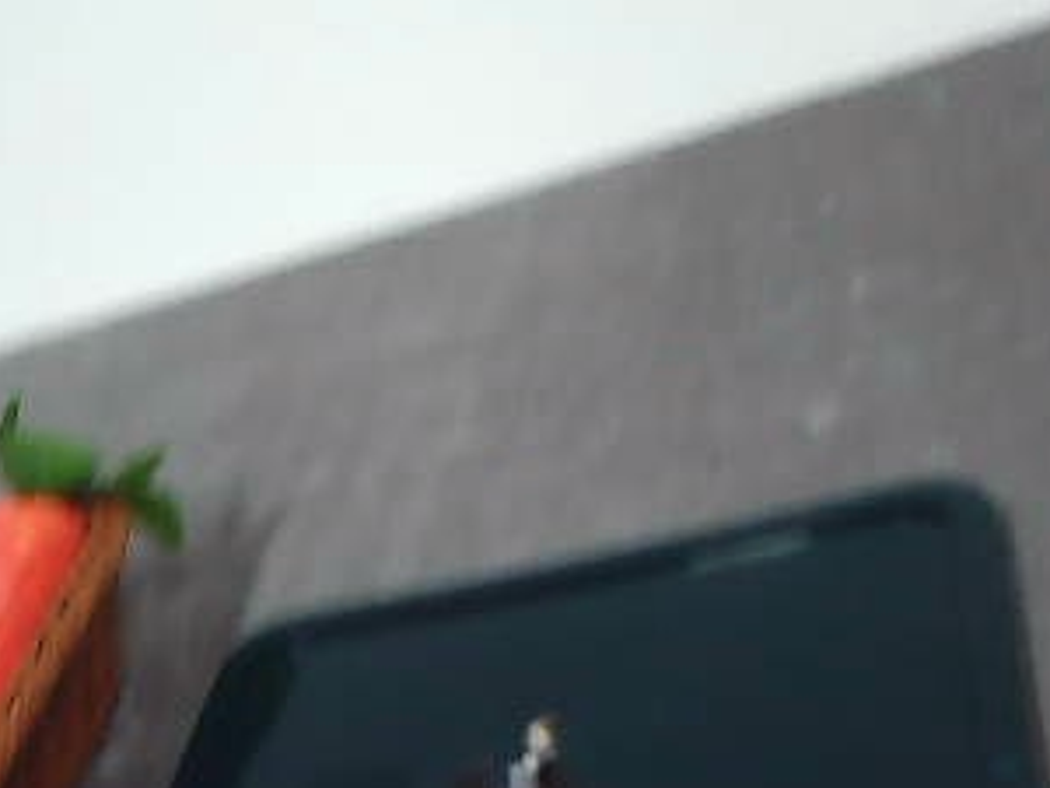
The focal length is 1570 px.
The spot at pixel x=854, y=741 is 0.0 cm above the table.
